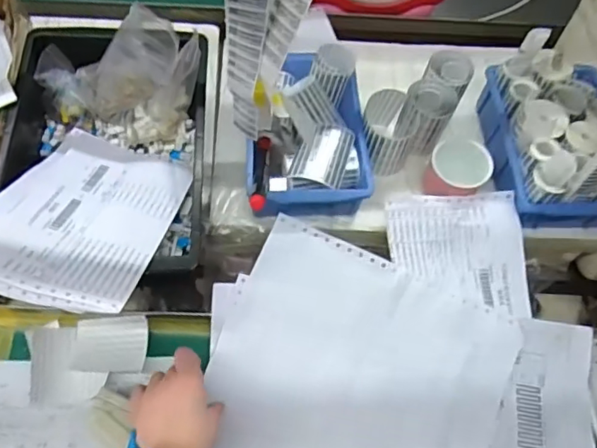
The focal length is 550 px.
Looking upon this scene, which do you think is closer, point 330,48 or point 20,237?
point 20,237

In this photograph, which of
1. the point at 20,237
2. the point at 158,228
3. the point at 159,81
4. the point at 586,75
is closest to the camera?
the point at 20,237

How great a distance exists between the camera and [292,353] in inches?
21.36

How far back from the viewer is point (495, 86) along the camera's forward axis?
2.130 feet

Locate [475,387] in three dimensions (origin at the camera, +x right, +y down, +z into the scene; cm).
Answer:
(17.4, 16.2, 55.9)

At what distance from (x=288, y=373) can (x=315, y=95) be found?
0.963 ft

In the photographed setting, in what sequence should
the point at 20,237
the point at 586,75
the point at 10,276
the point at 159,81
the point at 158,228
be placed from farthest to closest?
1. the point at 586,75
2. the point at 159,81
3. the point at 158,228
4. the point at 20,237
5. the point at 10,276

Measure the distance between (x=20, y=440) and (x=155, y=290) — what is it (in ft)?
0.699

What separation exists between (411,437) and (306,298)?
0.538 feet

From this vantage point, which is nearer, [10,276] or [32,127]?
[10,276]

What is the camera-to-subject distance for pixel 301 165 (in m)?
0.578

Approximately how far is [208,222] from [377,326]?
21.1cm

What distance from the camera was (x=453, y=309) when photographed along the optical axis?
0.571m

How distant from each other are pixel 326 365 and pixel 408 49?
0.417m

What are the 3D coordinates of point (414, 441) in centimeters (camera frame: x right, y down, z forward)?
(10.9, 20.6, 53.2)

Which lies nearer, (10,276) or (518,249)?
(10,276)

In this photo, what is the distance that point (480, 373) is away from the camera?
563 millimetres

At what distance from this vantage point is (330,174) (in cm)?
57.8

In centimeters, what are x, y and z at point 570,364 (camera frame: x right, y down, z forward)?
(27.6, 14.4, 58.2)

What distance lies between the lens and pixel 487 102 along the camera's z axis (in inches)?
26.28

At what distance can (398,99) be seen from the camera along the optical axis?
62.9 centimetres

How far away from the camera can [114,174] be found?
0.575 meters

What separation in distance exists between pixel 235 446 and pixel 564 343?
13.72 inches
